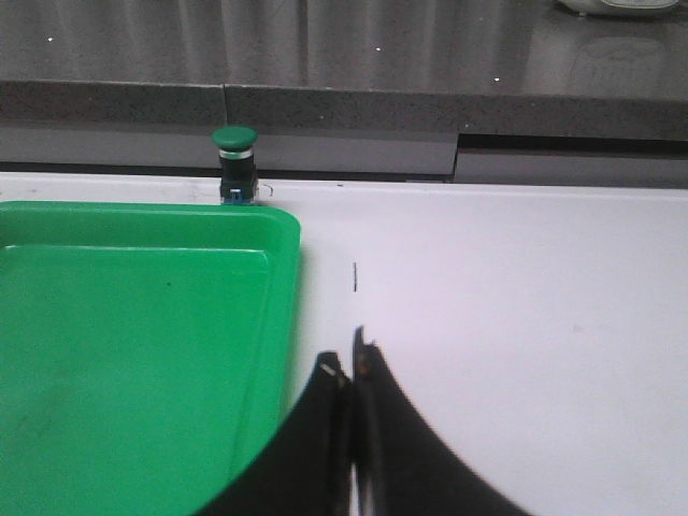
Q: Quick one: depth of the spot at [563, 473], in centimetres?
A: 26.7 cm
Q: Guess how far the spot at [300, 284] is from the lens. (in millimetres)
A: 394 mm
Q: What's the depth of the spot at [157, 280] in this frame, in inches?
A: 15.3 in
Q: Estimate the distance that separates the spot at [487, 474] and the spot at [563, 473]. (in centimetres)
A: 3.9 cm
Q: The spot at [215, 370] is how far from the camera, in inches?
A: 12.4 in
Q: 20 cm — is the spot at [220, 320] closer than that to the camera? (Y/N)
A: N
